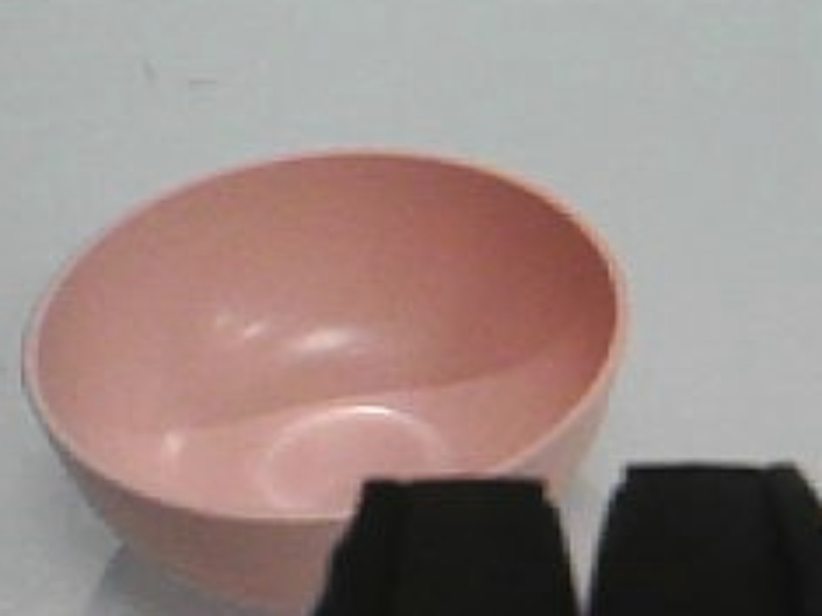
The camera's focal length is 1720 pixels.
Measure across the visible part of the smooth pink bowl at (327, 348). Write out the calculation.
Real size ~ 13.3 cm
Edge pixels: (72, 471), (601, 242)
Apparent size = sqrt((601 - 72)**2 + (471 - 242)**2) = 576 px
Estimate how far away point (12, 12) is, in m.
0.636
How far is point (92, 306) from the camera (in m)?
0.401
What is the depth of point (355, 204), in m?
0.441
